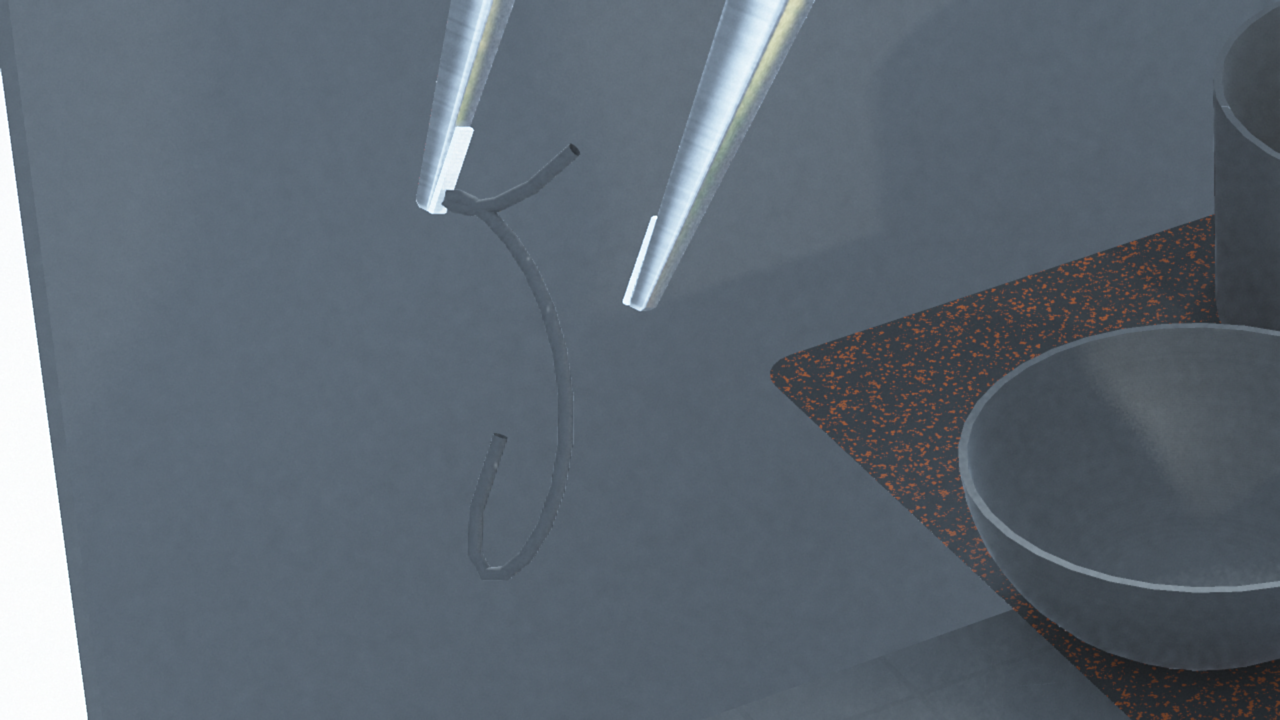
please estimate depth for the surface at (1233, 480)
5.6 ft.
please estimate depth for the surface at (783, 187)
6.6 ft.
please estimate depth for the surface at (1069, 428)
5.6 ft.
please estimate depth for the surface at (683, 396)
6.7 ft.
